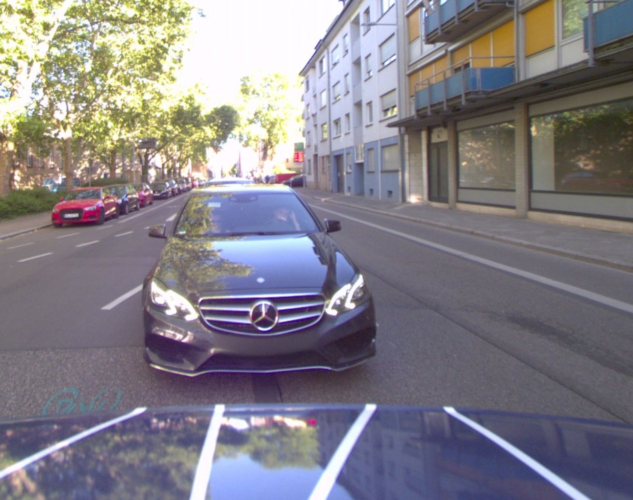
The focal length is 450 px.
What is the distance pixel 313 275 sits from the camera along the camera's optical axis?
3.60 m

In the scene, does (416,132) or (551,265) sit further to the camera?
(416,132)

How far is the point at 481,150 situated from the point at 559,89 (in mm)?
5701

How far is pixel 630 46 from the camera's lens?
892 centimetres

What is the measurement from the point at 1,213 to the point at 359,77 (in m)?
23.3

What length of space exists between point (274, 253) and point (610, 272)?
6.79 meters

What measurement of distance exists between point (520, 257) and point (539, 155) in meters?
5.27

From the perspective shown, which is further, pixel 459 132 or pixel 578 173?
pixel 578 173

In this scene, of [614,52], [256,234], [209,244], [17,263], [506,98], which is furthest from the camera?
[506,98]

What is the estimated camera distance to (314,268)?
3.91 metres

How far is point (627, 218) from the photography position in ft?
37.7

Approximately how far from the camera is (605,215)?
39.4 feet

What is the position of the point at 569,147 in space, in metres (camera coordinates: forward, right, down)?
(18.77, 9.13, -4.02)

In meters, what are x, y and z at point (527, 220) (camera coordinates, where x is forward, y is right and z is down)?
(14.49, 5.80, -1.00)

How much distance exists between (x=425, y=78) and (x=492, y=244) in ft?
35.5

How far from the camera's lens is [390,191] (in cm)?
2501

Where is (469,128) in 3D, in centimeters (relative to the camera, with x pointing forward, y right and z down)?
(1702, 525, -444)

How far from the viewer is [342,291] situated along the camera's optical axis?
11.6 ft

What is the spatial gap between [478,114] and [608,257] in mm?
7857

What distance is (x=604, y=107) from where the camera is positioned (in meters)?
11.5

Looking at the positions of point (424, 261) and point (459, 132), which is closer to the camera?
point (424, 261)

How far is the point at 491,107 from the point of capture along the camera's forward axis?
15191 millimetres

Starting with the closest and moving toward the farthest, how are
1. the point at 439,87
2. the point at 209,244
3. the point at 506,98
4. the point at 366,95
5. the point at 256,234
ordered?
the point at 209,244
the point at 256,234
the point at 506,98
the point at 439,87
the point at 366,95
